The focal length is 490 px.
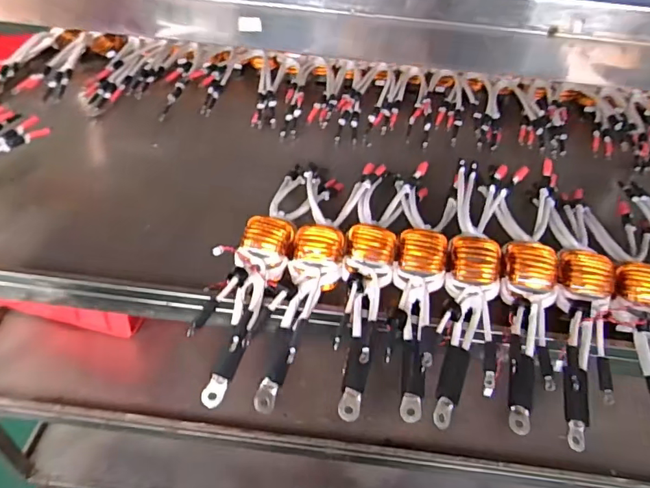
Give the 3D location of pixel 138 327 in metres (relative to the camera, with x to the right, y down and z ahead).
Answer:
(-0.407, 0.182, 1.066)

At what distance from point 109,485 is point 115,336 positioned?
18.67 inches

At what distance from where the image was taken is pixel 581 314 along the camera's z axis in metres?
0.606

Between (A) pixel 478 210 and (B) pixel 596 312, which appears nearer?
(B) pixel 596 312

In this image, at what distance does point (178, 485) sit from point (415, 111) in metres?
1.075

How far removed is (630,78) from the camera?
0.399 meters

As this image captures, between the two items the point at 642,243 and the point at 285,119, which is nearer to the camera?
the point at 642,243

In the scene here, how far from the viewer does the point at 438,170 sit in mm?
960

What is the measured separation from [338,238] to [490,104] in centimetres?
57.2

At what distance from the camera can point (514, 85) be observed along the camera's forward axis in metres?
1.070

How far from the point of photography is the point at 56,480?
1225 millimetres

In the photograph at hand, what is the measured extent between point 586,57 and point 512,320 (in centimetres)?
33.3

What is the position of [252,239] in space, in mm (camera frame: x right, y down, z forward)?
(-97, -6, 655)

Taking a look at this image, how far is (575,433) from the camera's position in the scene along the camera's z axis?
22.27 inches

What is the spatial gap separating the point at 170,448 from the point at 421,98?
1.054m

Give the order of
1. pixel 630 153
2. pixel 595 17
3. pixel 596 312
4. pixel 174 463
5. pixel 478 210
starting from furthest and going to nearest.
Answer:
pixel 174 463 > pixel 630 153 > pixel 478 210 > pixel 596 312 > pixel 595 17

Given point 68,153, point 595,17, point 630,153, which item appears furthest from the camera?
point 68,153

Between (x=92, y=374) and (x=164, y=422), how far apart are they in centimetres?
18.9

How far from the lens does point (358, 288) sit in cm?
61.2

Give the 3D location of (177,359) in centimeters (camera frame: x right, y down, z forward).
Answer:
(-30.4, 23.7, 100.5)

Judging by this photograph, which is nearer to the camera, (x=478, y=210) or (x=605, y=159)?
(x=478, y=210)

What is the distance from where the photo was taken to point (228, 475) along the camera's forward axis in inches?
49.71

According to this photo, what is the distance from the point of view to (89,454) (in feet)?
4.106
